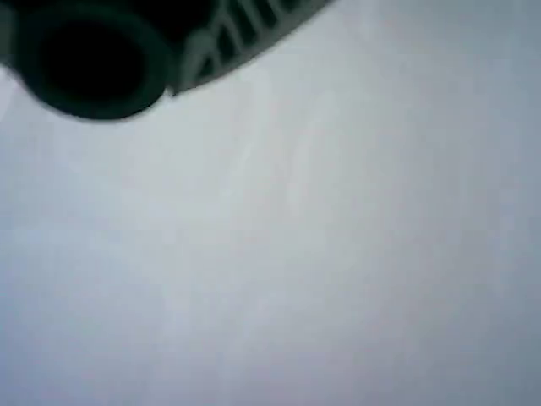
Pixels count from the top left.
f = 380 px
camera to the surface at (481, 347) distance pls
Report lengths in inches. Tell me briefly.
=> About 10.7 inches from the camera.
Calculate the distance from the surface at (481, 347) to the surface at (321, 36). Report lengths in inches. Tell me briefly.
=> Just about 9.4 inches.
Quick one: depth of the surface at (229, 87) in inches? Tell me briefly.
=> About 9.4 inches.
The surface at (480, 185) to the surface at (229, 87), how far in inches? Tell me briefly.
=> Somewhere around 6.9 inches.
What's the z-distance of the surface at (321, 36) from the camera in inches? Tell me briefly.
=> Looks like 9.2 inches.
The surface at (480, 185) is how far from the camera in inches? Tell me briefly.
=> Estimated at 9.9 inches.
